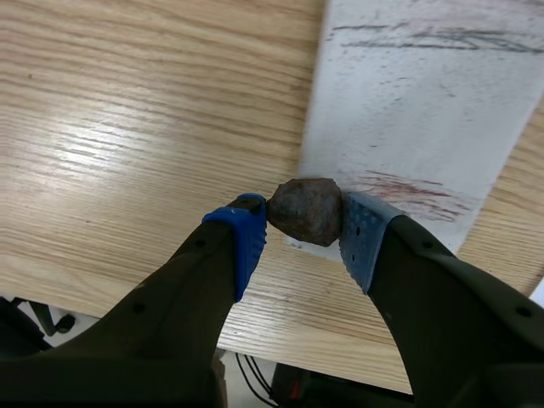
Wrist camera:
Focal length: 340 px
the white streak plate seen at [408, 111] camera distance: 4.0 in.
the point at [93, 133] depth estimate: 5.3 in.
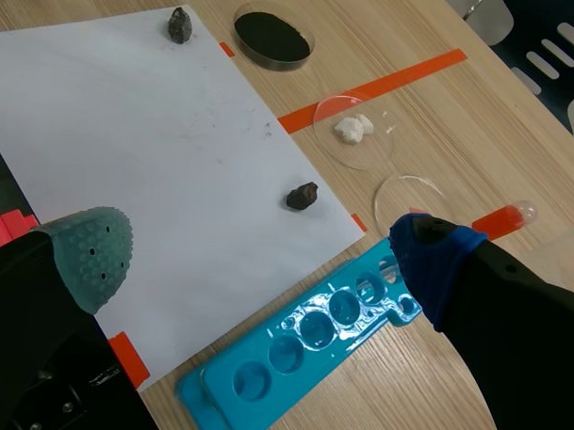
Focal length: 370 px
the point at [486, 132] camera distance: 17.5 in.
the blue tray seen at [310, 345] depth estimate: 9.9 in.
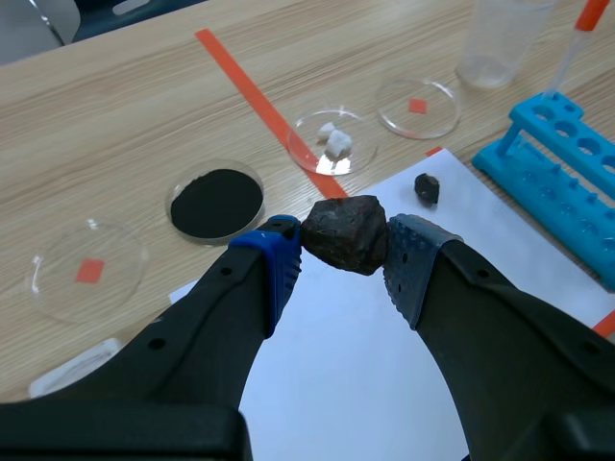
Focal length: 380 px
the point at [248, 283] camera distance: 4.2 in.
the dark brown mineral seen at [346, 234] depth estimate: 5.3 in.
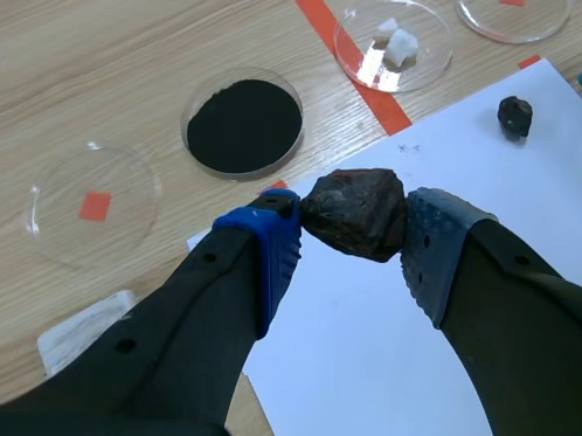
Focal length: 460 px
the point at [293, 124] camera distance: 13.0 in.
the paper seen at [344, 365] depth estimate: 10.7 in.
